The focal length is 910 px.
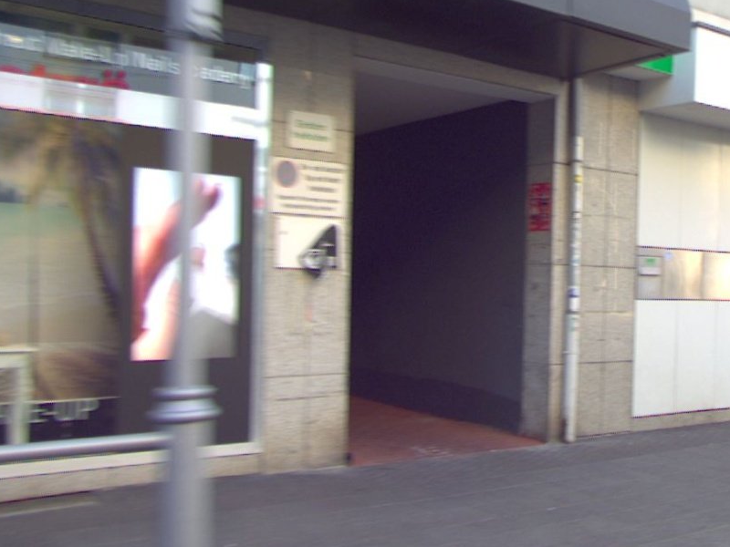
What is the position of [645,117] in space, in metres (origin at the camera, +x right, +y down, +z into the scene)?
(2.69, -1.46, 8.42)

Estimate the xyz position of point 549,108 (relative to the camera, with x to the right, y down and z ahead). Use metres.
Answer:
(1.64, -1.42, 7.96)

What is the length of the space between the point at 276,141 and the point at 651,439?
4.17 metres

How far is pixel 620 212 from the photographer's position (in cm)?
828

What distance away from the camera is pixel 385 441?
25.4 ft

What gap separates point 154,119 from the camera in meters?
6.17

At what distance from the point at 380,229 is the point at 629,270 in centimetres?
317

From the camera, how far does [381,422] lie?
8.87m

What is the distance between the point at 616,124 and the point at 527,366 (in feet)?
7.65

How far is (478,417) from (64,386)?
3.85m

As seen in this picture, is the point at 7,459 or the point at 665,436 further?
the point at 665,436

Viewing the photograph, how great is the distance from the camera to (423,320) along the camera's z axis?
9.62 metres

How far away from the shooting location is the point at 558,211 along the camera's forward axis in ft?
25.9

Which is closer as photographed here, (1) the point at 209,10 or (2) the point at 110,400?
(1) the point at 209,10

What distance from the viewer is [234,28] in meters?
2.52

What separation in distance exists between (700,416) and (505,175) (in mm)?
3130

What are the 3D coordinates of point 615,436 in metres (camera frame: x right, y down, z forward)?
(2.27, 1.43, 7.99)

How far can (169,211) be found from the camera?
6.32m

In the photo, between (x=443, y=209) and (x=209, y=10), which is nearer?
(x=209, y=10)

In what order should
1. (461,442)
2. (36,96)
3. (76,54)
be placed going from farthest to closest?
(461,442)
(76,54)
(36,96)

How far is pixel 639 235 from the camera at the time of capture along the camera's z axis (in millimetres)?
8381

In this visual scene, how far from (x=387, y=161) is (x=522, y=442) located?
3.83 m

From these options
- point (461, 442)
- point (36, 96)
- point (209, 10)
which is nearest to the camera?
point (209, 10)
